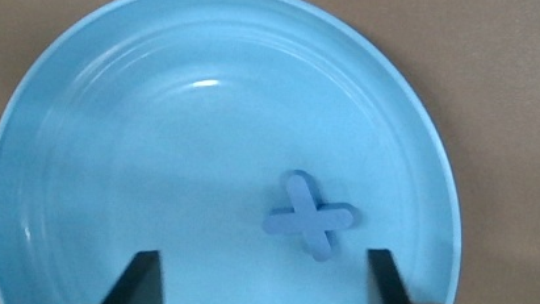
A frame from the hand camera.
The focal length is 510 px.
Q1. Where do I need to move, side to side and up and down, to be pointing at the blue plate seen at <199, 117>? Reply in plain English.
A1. Shift it 1.4 inches left and 1.4 inches up.

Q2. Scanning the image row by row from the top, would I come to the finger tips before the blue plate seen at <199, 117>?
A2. No.

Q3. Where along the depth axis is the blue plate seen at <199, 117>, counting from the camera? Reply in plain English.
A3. The blue plate seen at <199, 117> sits about 9.4 inches away.

